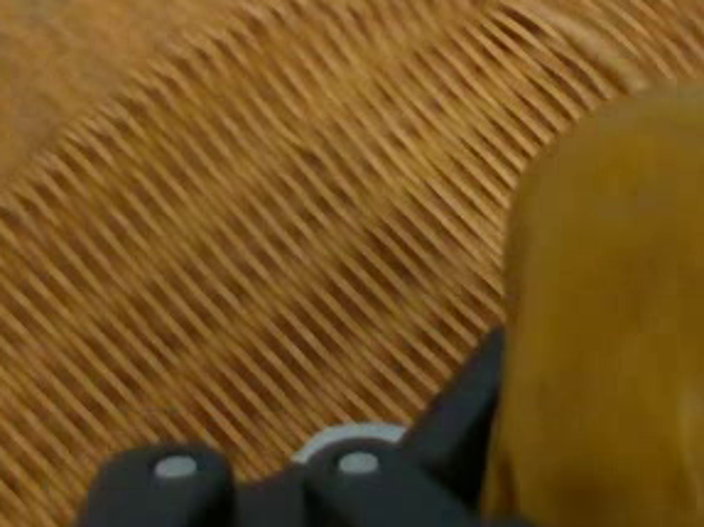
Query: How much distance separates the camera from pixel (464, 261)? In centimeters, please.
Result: ~38.1 cm
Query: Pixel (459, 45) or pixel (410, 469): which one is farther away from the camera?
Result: pixel (459, 45)
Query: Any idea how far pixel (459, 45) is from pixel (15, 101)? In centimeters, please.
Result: ~11.7 cm
